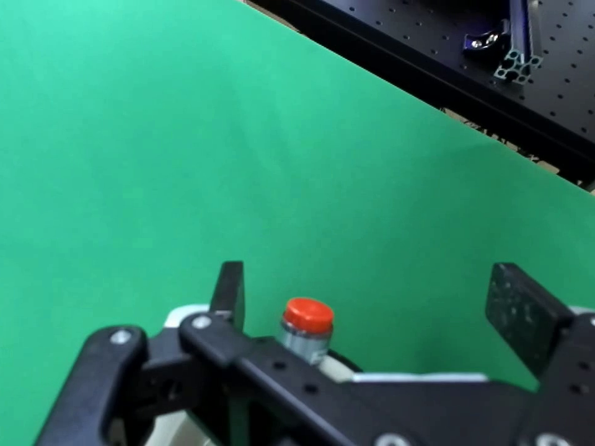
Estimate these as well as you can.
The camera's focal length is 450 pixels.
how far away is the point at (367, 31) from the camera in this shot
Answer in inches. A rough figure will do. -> 18
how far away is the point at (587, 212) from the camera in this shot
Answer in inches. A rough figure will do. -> 14
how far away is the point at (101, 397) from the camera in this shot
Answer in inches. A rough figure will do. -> 3
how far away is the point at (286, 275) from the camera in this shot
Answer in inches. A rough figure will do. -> 11
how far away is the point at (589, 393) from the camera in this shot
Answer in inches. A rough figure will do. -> 3
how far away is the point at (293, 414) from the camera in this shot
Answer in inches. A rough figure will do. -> 3
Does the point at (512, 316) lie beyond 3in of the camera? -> Yes
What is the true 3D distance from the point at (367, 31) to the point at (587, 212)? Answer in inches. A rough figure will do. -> 10
